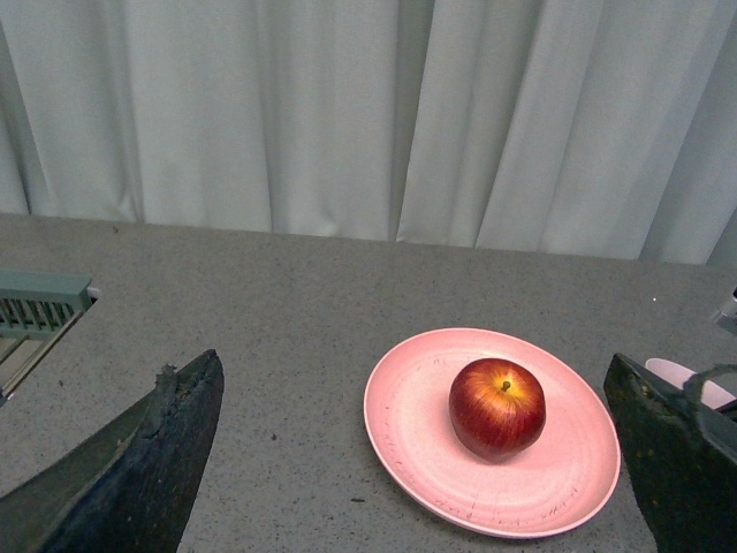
Input: which way would the pink plate at 556,484 have to go, left or right, to be in the middle of the frame horizontally?
Output: left
Input: Must the apple at 495,398 go left or right to be in the horizontal centre of the picture?
Output: left
Input: Looking at the frame, which way is the pink plate at 556,484 from the apple at 495,398, up or down?
Output: down
